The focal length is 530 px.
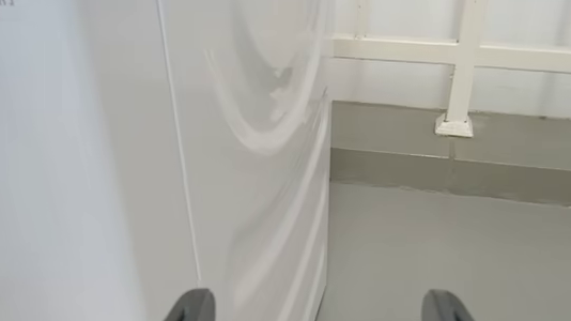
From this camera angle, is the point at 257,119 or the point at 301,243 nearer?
the point at 257,119

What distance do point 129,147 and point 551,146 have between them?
99.5 centimetres

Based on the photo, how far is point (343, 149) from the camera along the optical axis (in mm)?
997

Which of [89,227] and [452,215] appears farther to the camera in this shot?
[452,215]

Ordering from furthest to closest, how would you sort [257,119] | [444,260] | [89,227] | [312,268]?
1. [444,260]
2. [312,268]
3. [257,119]
4. [89,227]

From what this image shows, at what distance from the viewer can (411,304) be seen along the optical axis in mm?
708

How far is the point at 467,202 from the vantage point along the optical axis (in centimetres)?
95.9

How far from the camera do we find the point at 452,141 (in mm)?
1016

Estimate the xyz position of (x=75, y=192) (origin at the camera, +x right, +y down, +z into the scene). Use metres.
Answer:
(-0.074, 0.012, 0.184)

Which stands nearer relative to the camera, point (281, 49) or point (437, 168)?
point (281, 49)

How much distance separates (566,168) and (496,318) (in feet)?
1.276

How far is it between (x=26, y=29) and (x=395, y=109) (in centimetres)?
101.0

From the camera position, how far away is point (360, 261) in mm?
796

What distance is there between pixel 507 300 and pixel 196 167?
24.67 inches

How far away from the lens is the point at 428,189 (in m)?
0.994

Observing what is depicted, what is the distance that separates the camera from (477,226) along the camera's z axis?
893mm

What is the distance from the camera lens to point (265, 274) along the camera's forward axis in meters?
0.384

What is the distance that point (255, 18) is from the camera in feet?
1.003

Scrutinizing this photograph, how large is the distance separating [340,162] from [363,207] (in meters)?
0.112

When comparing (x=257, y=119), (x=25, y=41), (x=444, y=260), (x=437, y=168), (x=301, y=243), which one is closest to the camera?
(x=25, y=41)

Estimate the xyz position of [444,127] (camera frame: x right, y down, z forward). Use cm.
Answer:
(30.3, -6.0, 101.3)

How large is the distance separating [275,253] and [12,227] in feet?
0.764

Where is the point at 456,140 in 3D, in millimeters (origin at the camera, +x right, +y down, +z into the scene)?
(328, -36, 1019)
